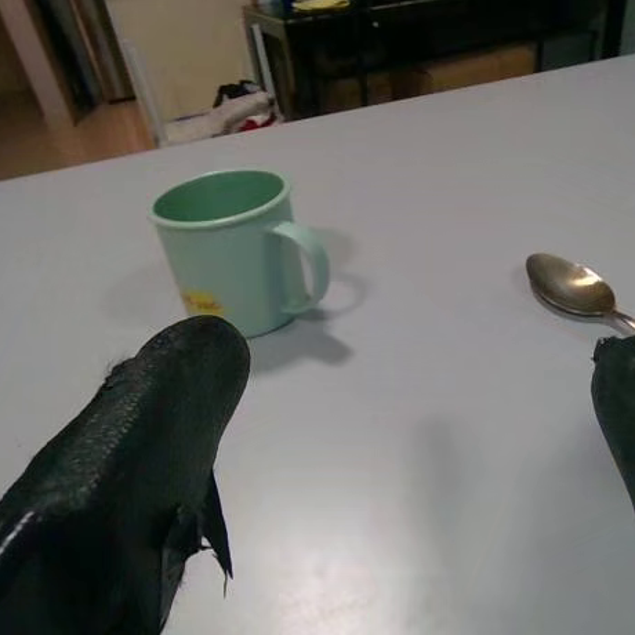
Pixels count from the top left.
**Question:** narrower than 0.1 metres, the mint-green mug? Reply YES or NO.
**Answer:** YES

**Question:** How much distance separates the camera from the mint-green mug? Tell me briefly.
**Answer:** Its depth is about 0.287 metres.

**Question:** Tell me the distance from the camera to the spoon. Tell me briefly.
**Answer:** Somewhere near 0.323 metres.

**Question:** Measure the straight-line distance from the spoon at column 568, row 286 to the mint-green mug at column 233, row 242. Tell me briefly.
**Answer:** About 0.187 metres, straight-line.

